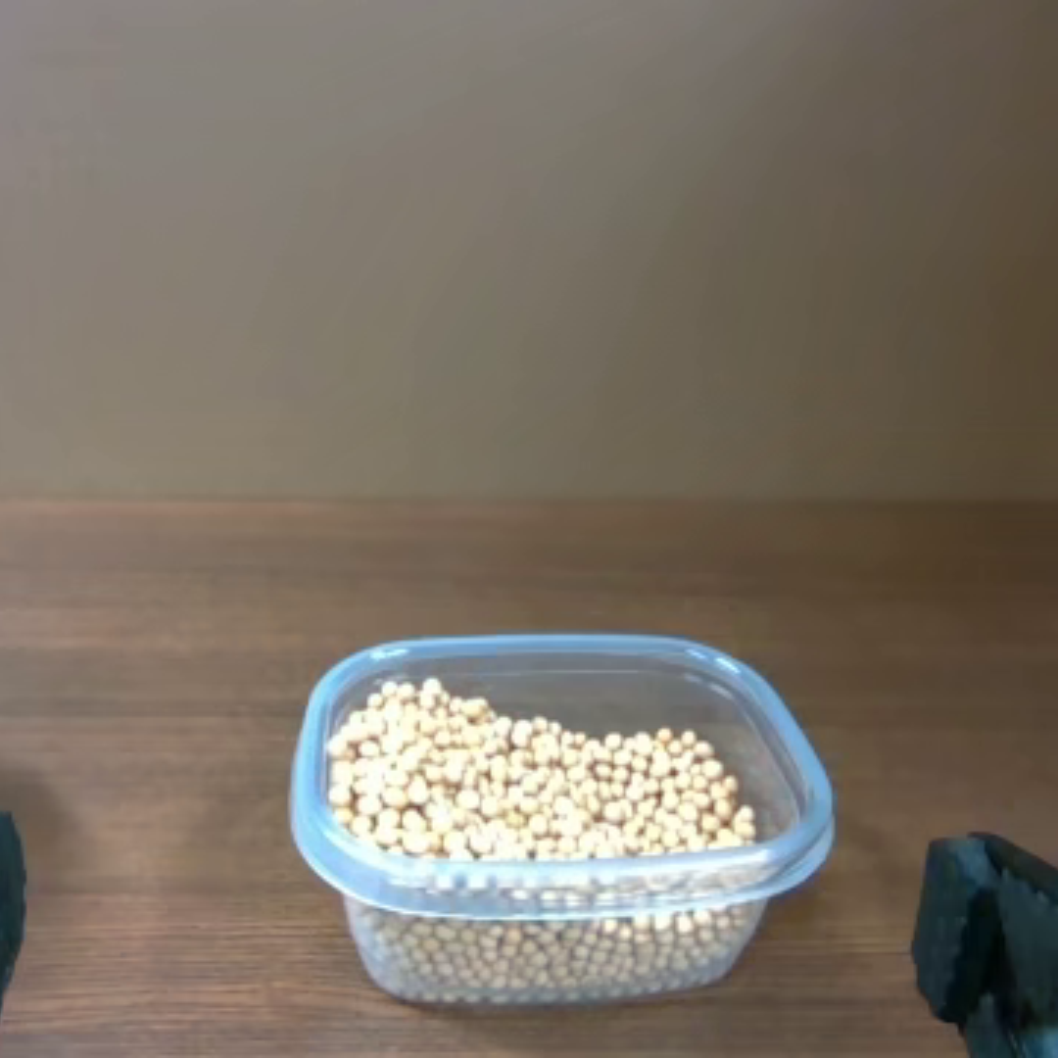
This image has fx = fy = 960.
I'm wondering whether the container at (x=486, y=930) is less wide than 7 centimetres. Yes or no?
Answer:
No.
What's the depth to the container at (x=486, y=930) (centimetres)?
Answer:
26.3 centimetres.
